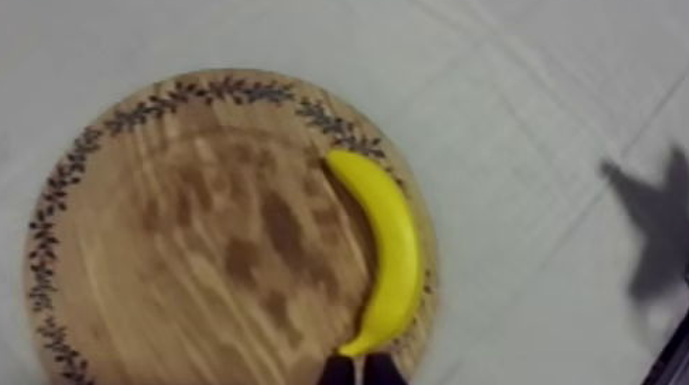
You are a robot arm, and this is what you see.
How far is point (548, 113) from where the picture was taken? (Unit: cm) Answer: 47.9cm.
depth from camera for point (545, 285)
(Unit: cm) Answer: 43.2cm.
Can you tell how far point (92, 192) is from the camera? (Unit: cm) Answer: 41.7cm.
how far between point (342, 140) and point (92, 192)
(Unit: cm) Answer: 21.3cm.
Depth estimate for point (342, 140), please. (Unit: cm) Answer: 45.3cm.
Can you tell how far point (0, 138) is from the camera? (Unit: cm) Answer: 42.4cm.
